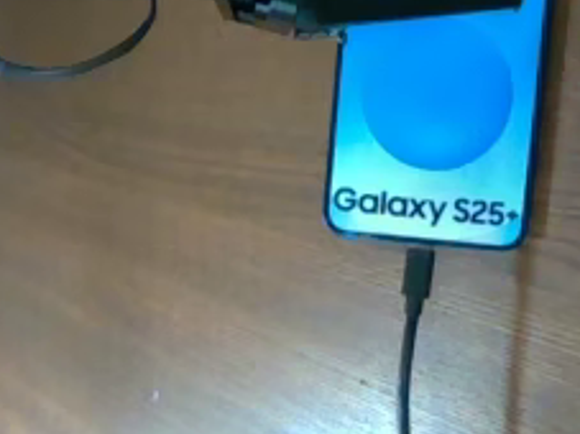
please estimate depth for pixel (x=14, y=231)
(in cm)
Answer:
Estimated at 69.4 centimeters.
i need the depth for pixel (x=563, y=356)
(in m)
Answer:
The camera is 0.290 meters from pixel (x=563, y=356).
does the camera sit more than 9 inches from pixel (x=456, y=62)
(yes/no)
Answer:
yes
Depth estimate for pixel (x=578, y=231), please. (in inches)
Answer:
11.3 inches.
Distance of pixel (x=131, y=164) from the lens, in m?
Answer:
The depth is 0.546 meters.
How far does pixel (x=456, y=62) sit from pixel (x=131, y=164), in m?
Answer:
Approximately 0.298 meters.
